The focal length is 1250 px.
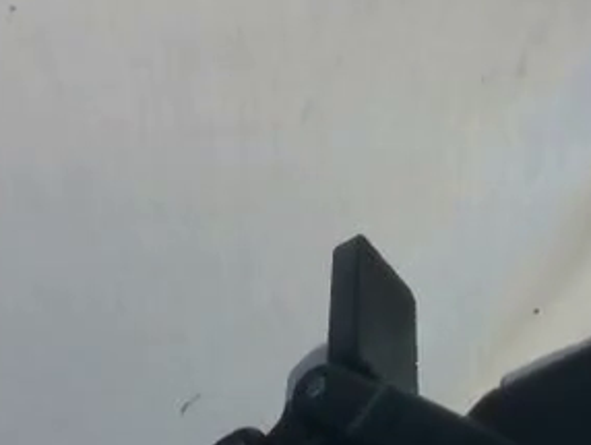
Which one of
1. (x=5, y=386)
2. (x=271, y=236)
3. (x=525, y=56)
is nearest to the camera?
(x=525, y=56)

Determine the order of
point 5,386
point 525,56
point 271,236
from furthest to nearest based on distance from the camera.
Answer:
point 5,386 > point 271,236 > point 525,56

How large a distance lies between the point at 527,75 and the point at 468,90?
28 millimetres

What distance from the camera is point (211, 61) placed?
1.910 feet

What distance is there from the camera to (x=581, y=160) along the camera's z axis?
0.59 metres

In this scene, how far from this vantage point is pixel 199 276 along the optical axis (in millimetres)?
632

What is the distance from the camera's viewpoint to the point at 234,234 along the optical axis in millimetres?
621

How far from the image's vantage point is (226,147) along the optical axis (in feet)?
1.97

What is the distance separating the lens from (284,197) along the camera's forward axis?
2.003ft

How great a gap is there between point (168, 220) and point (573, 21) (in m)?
0.21

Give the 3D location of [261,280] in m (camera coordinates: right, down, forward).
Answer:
(-0.017, 0.029, 0.631)

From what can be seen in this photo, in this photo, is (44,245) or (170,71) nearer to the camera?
(170,71)

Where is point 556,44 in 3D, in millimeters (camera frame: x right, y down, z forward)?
(118, -80, 570)

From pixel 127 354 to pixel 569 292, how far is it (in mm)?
229

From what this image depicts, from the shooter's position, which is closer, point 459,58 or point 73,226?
point 459,58

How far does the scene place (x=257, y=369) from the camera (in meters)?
0.65

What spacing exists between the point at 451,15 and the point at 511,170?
0.08 meters

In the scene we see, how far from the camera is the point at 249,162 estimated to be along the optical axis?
1.979 feet

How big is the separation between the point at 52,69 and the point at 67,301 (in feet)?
0.40

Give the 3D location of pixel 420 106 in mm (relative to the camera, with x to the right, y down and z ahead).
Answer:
(58, -54, 586)

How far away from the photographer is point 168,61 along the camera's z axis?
1.914 feet

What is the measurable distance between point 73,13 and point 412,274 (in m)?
0.20

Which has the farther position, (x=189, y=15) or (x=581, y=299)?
(x=581, y=299)
